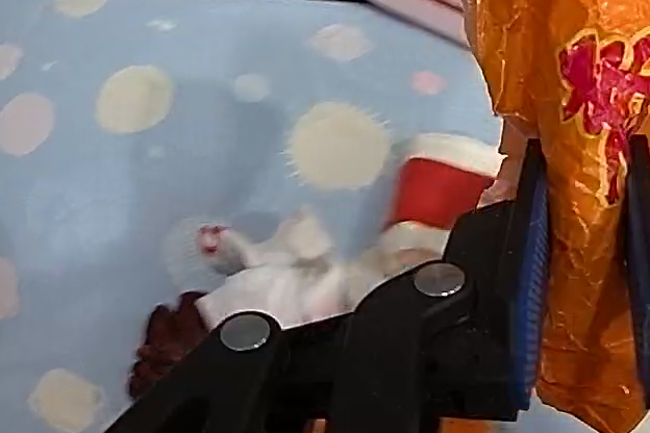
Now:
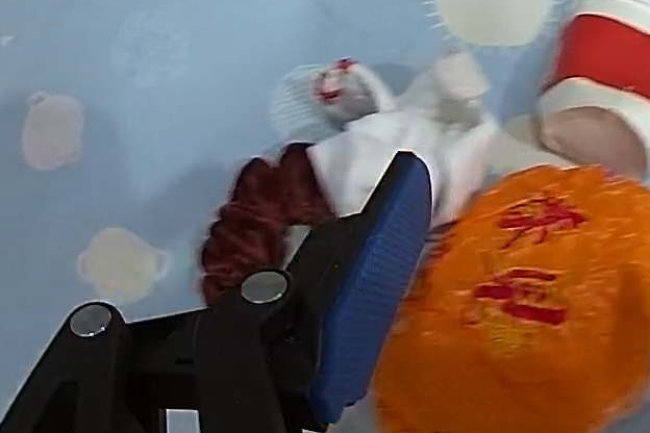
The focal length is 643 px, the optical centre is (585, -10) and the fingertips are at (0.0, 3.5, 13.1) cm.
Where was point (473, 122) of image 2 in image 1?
[324, 268]
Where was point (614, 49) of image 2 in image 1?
[439, 190]
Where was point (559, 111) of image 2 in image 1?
[397, 251]
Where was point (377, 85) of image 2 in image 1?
[243, 246]
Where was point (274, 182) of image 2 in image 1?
[177, 326]
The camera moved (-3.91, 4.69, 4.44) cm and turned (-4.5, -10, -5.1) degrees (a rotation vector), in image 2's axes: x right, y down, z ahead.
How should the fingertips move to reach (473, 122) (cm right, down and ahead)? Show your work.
Match in image 1: (324, 268)
Lens distortion: too large to triangulate
Depth by eye ≈ 23.4 cm
Right of the camera ≈ -4.2 cm
Down from the camera ≈ 4.9 cm
Offset = (right, down, depth) − fingertips = (-4.2, 4.9, 23.4) − (0.0, 3.5, 13.1) = (-4.2, 1.4, 10.3) cm
Between the fingers? no
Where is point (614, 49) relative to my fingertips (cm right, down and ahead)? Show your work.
Match in image 1: (439, 190)
Lens distortion: too large to triangulate
Depth by eye ≈ 28.6 cm
Right of the camera = (x − centre x) × depth ÷ focal length = (614 − 585) × 28.6 ÷ 643 = 1.3 cm
Down from the camera = (y − centre y) × depth ÷ focal length = (49 − (-10)) × 28.6 ÷ 643 = 2.6 cm
Offset = (right, down, depth) − fingertips = (1.3, 2.6, 28.6) − (0.0, 3.5, 13.1) = (1.3, -0.9, 15.5) cm
Between the fingers? no
